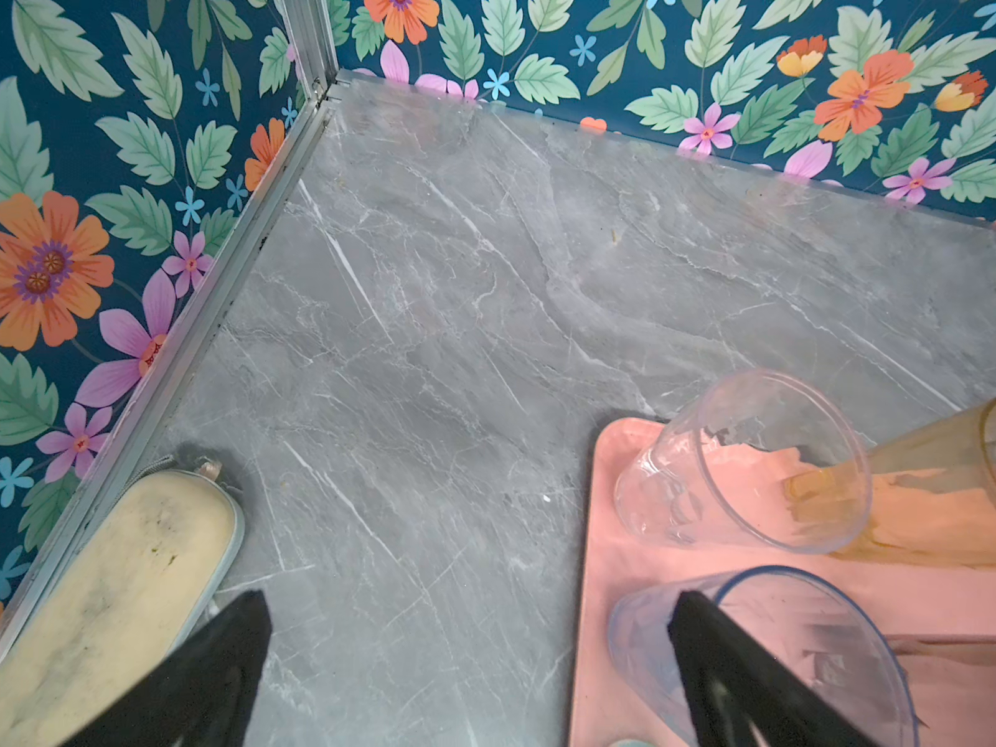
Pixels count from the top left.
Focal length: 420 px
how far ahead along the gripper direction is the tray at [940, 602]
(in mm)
About 143 millimetres along the axis.
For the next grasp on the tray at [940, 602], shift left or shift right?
Right, judging by the image.
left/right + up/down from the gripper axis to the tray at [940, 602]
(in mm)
The gripper should go 344 millimetres right and 193 millimetres down.
